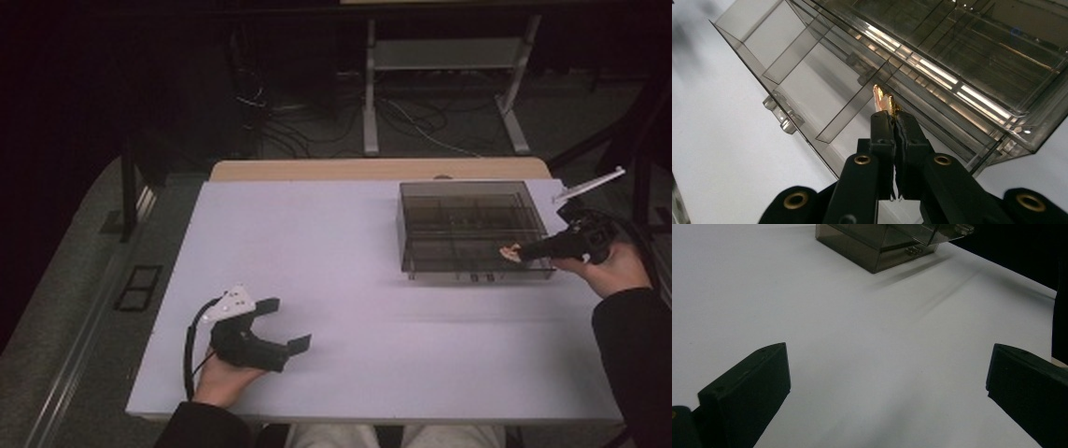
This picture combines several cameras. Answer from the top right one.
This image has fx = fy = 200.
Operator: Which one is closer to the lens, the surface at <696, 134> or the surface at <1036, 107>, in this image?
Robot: The surface at <1036, 107>
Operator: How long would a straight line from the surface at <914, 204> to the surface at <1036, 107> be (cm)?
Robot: Around 12.3 cm
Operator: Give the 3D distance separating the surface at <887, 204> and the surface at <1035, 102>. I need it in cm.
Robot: Around 13.7 cm
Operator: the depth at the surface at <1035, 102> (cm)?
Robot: Around 8.5 cm
